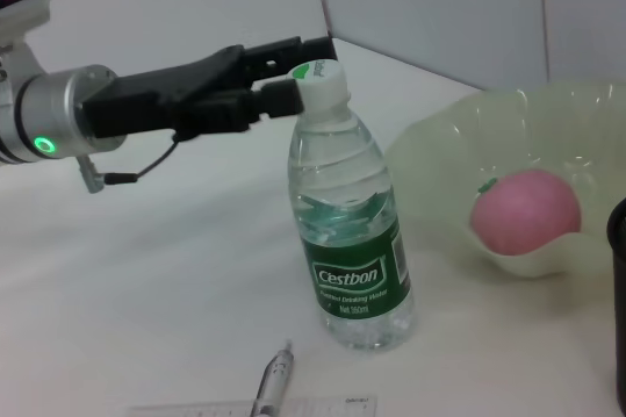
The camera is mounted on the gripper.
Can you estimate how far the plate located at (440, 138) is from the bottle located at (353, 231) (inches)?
Looks like 7.6 inches.
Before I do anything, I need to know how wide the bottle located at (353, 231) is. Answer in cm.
5.8 centimetres or so.
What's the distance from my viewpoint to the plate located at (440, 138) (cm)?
Estimated at 55.4 centimetres.
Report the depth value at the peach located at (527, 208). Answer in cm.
Looks like 43.3 centimetres.
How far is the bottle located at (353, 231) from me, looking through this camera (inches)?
Estimated at 15.4 inches.
